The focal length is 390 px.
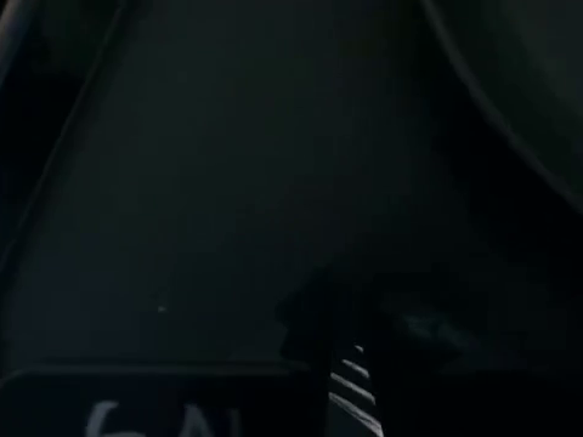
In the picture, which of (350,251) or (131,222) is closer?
(350,251)

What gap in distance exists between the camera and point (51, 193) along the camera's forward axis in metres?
0.158

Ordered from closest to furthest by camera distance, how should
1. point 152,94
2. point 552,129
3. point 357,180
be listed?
point 552,129
point 357,180
point 152,94

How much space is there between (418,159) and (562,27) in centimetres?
4.7

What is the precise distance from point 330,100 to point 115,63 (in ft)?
0.280

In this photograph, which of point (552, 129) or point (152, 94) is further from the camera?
point (152, 94)

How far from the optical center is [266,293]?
124 mm

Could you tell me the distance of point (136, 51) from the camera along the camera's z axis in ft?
0.474

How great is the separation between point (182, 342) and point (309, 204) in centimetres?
6.8

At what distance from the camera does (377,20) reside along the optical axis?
112mm

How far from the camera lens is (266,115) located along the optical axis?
0.123 m

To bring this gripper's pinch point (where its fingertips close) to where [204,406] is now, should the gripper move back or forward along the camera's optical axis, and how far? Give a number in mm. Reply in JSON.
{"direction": "back", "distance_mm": 74}

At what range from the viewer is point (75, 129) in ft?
0.506

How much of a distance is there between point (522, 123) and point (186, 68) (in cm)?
10.3

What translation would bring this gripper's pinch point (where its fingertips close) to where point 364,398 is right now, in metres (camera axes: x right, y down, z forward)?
(0.003, 0.030, 0.000)

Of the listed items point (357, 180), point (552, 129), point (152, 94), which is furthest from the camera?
point (152, 94)

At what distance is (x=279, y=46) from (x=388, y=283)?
0.258 feet

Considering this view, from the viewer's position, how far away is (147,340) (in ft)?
0.478

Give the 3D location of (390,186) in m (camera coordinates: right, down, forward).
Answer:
(0.028, -0.009, 0.111)

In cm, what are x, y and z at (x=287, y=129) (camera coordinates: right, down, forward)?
(-0.1, -2.7, 12.1)

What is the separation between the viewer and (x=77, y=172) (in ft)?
0.506

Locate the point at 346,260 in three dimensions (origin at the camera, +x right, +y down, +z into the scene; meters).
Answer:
(0.016, 0.012, 0.116)

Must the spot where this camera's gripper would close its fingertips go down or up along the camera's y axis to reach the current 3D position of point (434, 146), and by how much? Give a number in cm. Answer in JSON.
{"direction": "up", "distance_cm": 4.0}

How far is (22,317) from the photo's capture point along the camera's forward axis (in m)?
0.161

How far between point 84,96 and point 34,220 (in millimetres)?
52

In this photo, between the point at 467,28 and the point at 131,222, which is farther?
the point at 131,222

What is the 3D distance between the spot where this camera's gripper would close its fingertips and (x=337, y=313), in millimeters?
10
